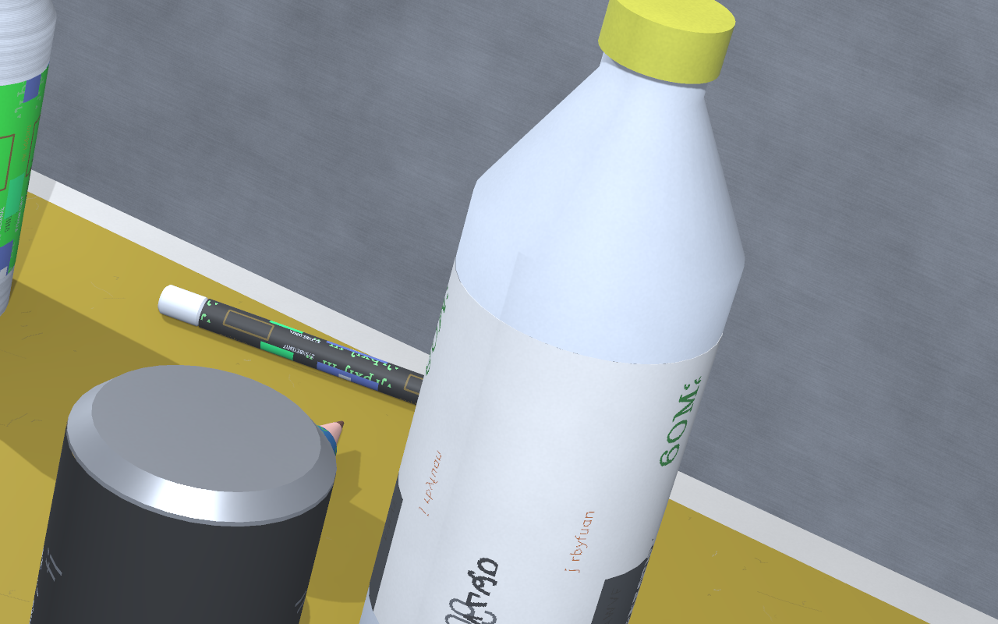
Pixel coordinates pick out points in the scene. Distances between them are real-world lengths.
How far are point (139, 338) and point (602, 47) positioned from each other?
9.69 inches

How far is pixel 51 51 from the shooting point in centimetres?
125.3

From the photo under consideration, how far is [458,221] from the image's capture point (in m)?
1.18

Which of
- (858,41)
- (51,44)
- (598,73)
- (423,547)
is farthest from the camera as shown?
(858,41)

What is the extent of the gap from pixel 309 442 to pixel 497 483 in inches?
4.99

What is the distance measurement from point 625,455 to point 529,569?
3.9 centimetres

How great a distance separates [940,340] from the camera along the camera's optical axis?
109.0 centimetres

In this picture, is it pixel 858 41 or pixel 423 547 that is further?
pixel 858 41

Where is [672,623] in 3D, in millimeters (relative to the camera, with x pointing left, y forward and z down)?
(-50, 698, 89)

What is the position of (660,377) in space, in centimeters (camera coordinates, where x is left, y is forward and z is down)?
(-3.9, 58.7, 1.6)

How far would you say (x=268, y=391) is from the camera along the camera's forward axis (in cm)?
49.2

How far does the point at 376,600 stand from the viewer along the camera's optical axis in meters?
0.64

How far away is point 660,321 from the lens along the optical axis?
0.58 m

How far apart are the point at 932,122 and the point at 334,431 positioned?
1.393 ft

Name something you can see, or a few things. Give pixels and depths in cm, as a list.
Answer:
- bottle [571,345]: 57.8 cm

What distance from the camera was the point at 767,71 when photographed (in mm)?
1084

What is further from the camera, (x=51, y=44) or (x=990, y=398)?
(x=990, y=398)

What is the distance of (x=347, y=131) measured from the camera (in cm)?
119.1
